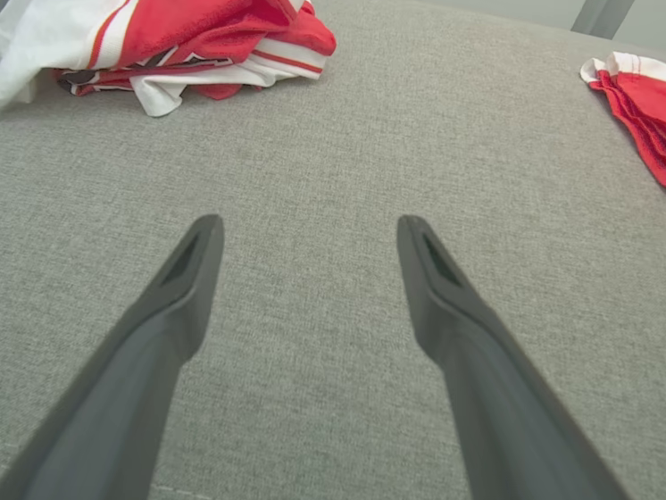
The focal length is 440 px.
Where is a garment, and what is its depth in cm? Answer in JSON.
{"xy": [163, 7], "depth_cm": 23.5}
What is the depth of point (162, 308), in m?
0.077
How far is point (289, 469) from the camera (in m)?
0.153
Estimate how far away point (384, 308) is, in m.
0.183
